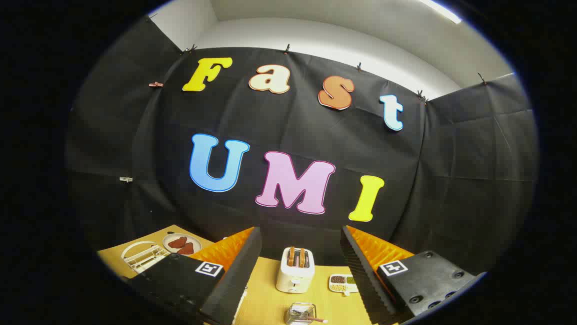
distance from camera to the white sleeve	Not visible.
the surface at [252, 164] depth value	75.0 cm.
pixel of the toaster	[295, 270]
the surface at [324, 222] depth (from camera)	75.4 cm.
